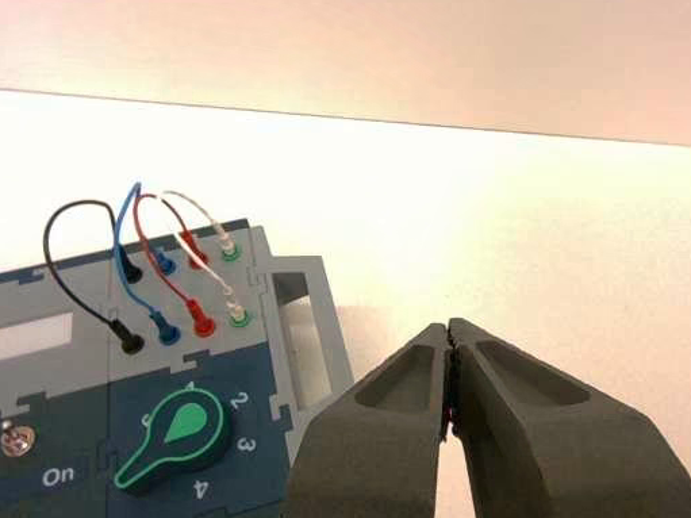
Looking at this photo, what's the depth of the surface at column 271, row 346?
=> Around 14.6 in.
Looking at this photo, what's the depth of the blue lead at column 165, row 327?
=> Around 15.0 in.
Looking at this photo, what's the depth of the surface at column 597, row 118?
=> Around 21.9 in.
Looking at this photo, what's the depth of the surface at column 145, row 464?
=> Around 12.4 in.
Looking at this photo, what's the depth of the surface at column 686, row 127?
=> Around 21.3 in.
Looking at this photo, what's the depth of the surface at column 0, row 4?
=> Around 23.3 in.
